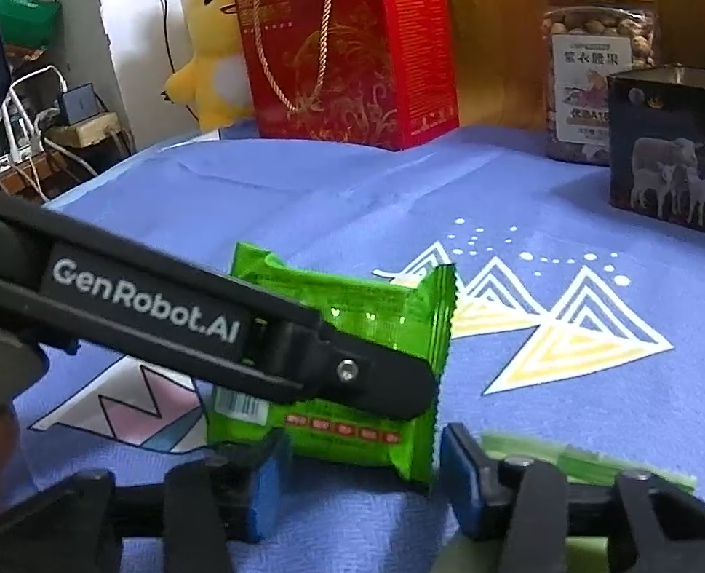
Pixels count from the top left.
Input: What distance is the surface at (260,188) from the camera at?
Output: 42.1 centimeters
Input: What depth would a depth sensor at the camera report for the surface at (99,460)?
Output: 18.3 centimeters
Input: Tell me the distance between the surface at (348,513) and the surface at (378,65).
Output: 39.9 centimeters
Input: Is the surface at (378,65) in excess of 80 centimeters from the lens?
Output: no
